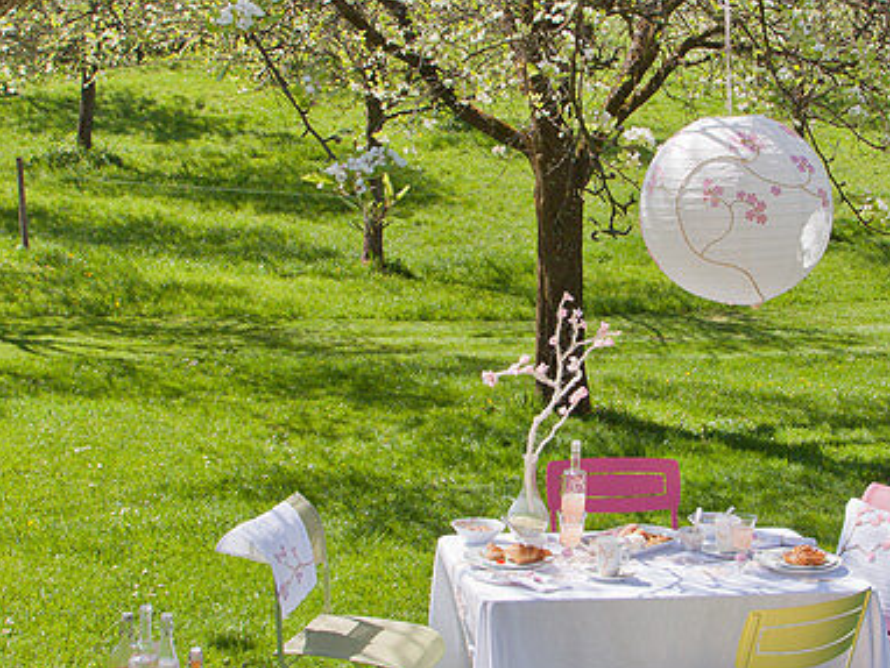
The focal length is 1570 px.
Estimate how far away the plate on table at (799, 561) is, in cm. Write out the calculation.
Edge pixels: (766, 570), (834, 553)
Actual size ≈ 28.6 cm
Apparent size = √((834 − 766)² + (570 − 553)²) = 70 px
Depth = focal length × actual size ÷ apparent size = 1570 × 28.6 ÷ 70 = 641.5 cm
